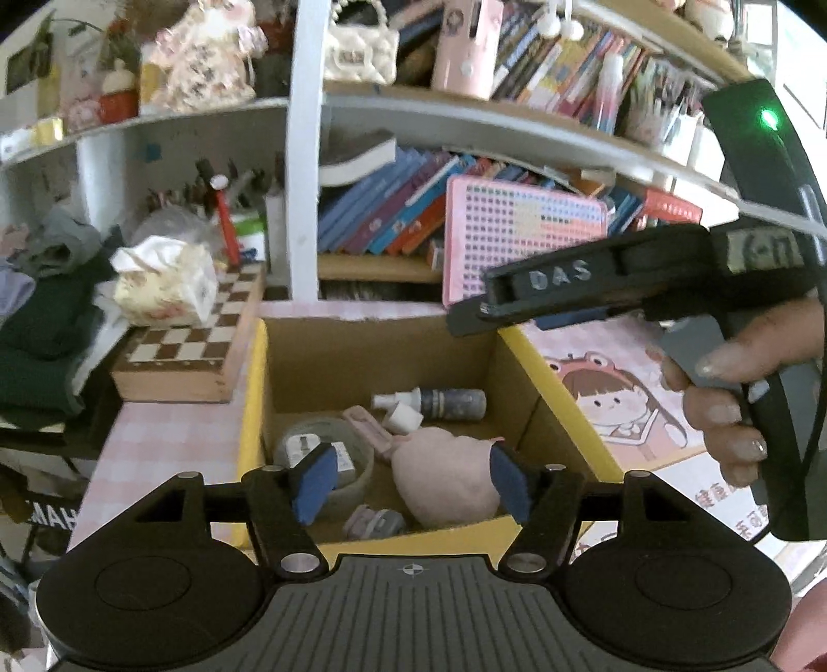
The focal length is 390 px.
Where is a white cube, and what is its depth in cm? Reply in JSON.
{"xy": [403, 417], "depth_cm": 36.4}
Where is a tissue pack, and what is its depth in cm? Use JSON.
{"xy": [166, 285], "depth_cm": 36.9}
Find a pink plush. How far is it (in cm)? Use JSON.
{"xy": [447, 484], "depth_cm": 26.3}
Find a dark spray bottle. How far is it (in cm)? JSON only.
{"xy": [445, 403], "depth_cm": 39.0}
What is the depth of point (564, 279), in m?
0.12
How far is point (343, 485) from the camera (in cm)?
28.3
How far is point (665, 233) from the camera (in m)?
0.10
